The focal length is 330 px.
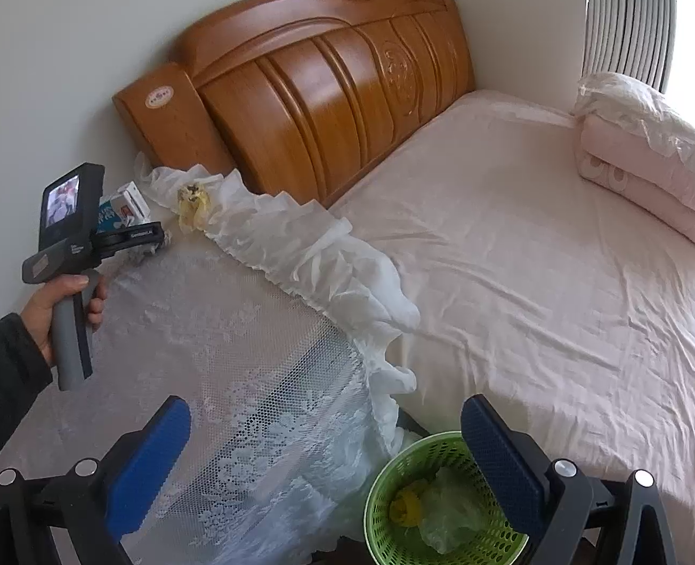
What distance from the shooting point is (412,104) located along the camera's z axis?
982 millimetres

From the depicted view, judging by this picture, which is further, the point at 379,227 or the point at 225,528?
the point at 379,227

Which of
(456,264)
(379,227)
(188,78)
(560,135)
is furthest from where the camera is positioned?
(560,135)

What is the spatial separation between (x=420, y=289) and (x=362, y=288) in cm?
39.5

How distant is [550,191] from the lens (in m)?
0.810

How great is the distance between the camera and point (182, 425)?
0.098 metres

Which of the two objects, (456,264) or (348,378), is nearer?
(348,378)

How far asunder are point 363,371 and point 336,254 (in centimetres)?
11.3

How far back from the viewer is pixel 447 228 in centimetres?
75.5

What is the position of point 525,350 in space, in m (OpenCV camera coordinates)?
(0.336, 0.120, 0.544)

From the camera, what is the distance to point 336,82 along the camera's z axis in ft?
2.367

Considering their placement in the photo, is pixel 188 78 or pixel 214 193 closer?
pixel 214 193

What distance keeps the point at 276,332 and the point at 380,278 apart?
0.102m

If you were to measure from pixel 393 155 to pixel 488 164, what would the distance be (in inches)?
11.77

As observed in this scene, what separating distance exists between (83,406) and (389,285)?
1.139 feet

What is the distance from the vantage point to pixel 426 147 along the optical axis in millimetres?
992

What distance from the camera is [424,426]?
56.1cm

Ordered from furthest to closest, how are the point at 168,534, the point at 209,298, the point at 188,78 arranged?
the point at 188,78 > the point at 209,298 > the point at 168,534

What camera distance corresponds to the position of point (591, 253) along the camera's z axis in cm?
66.0

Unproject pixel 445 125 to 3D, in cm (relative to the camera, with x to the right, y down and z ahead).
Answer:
(36.5, -58.2, 108.0)

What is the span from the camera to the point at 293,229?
32.3cm

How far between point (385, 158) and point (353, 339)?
823 mm

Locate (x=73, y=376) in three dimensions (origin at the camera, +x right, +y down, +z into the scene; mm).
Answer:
(-246, 81, 211)
